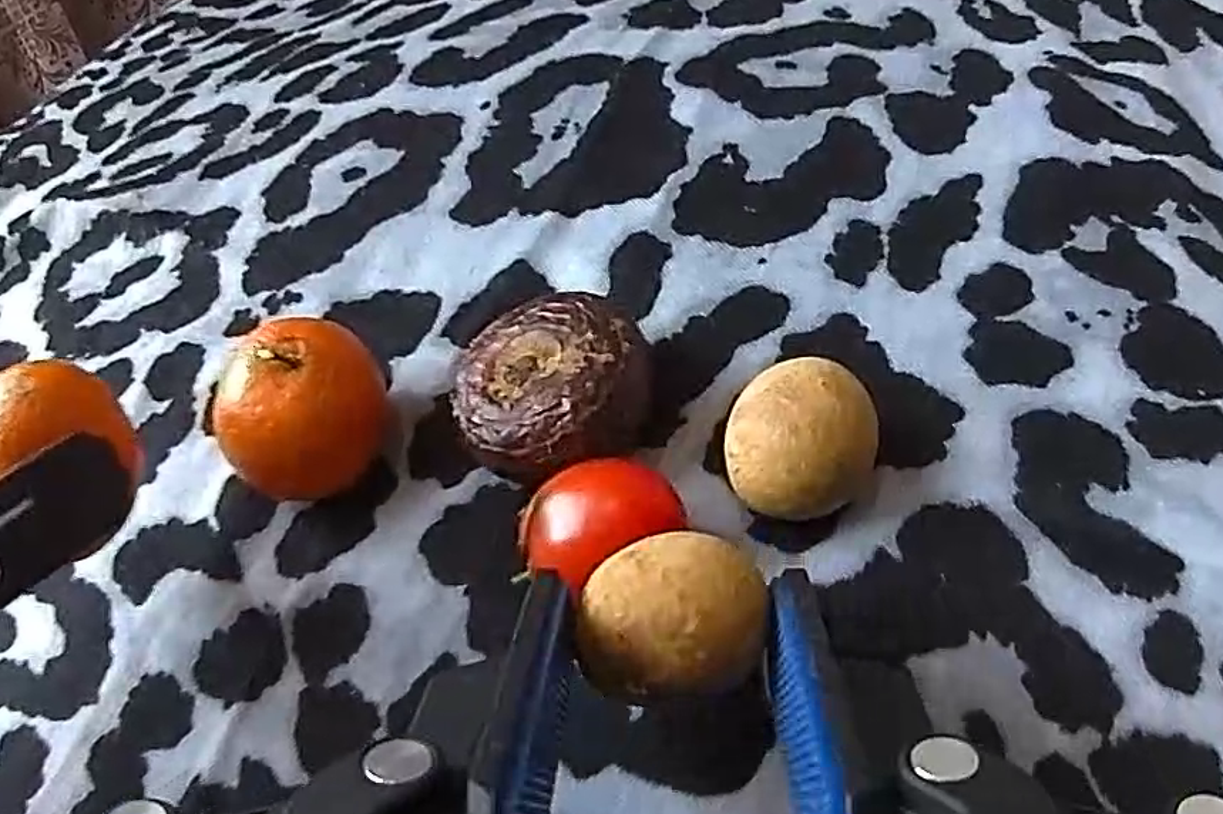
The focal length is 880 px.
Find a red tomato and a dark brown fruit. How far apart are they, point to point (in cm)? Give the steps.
Red tomato: at (605, 515), depth: about 13.9 cm
Dark brown fruit: at (553, 384), depth: about 16.1 cm
Difference in the image plane: about 2.4 cm
Depth difference = 16.1 - 13.9 = 2.2 cm
Total distance = sqrt(difference in the image plane^2 + depth difference^2) = sqrt(2.4^2 + 2.2^2) = 3.3 cm
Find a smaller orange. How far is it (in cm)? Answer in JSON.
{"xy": [299, 409], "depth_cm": 16.4}
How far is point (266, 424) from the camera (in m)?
0.163
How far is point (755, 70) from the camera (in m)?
0.242
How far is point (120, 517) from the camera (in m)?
0.134
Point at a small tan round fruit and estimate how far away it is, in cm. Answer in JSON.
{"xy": [674, 615], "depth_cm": 11.2}
